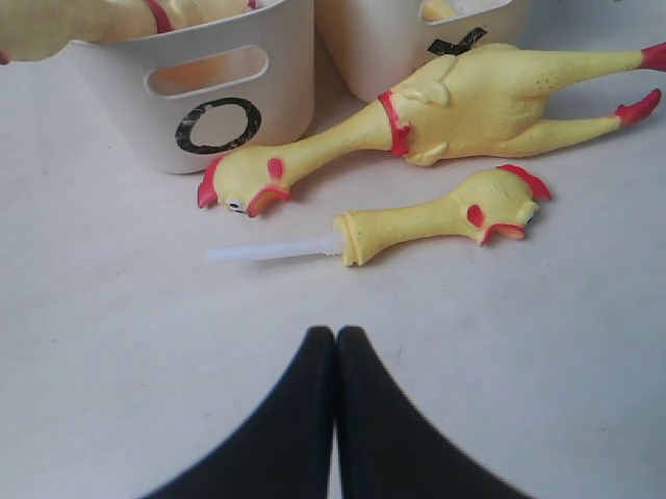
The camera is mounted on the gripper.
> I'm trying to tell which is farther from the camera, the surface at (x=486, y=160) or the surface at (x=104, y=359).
surface at (x=486, y=160)
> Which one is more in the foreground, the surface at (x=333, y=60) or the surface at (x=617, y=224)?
surface at (x=617, y=224)
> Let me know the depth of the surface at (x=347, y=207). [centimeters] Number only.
40.2
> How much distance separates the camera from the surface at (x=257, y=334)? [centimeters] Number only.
35.1
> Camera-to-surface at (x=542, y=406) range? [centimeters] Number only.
32.0
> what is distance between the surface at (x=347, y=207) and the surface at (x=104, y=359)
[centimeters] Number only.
20.2
